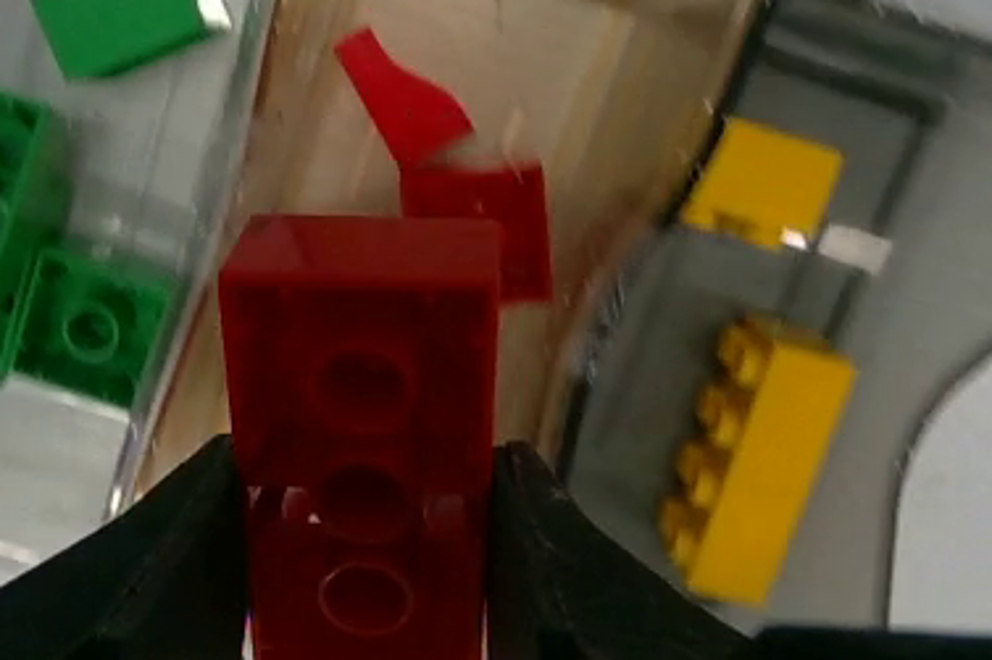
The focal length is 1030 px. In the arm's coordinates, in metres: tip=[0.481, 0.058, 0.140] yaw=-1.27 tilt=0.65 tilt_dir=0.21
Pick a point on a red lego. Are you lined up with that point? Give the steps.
Red lego: at (361, 356)
Going straight down, the gripper lands at: (359, 461)
Error right in the image ≈ 0.000 m
Error up in the image ≈ 0.023 m
Image right, in the arm's axes = (cos(yaw), sin(yaw)) = (cos(-1.27), sin(-1.27)) = (0.296, -0.955)
Image up, in the arm's axes = (-sin(yaw), cos(yaw)) = (0.955, 0.296)
Move = error right * image right + error up * image up = 0.000 * (0.296, -0.955) + 0.023 * (0.955, 0.296) = (0.022, 0.007) m
New position = tip + move = (0.481, 0.058) + (0.022, 0.007) = (0.503, 0.065) m
Distance to move = sqrt(0.022^2 + 0.007^2) = 0.023 m
Lined up (within 0.02 m)? 0.023 >= 0.02, so no
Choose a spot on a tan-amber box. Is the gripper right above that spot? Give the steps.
Tan-amber box: at (553, 1)
Going straight down, the gripper lands at: (359, 461)
Error right in the image ≈ 0.049 m
Error up in the image ≈ 0.074 m
Image right, in the arm's axes = (cos(yaw), sin(yaw)) = (cos(-1.27), sin(-1.27)) = (0.296, -0.955)
Image up, in the arm's axes = (-sin(yaw), cos(yaw)) = (0.955, 0.296)
Move = error right * image right + error up * image up = 0.049 * (0.296, -0.955) + 0.074 * (0.955, 0.296) = (0.085, -0.025) m
New position = tip + move = (0.481, 0.058) + (0.085, -0.025) = (0.566, 0.033) m
Distance to move = sqrt(0.085^2 + (-0.025)^2) = 0.089 m
Lined up (within 0.02 m)? 0.089 >= 0.02, so no
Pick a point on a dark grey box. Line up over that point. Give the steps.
Dark grey box: at (974, 209)
Going straight down, the gripper lands at: (359, 461)
Error right in the image ≈ 0.146 m
Error up in the image ≈ 0.027 m
Image right, in the arm's axes = (cos(yaw), sin(yaw)) = (cos(-1.27), sin(-1.27)) = (0.296, -0.955)
Image up, in the arm's axes = (-sin(yaw), cos(yaw)) = (0.955, 0.296)
Move = error right * image right + error up * image up = 0.146 * (0.296, -0.955) + 0.027 * (0.955, 0.296) = (0.069, -0.131) m
New position = tip + move = (0.481, 0.058) + (0.069, -0.131) = (0.550, -0.073) m
Distance to move = sqrt(0.069^2 + (-0.131)^2) = 0.148 m
Lined up already (within 0.02 m)? 0.148 >= 0.02, so no
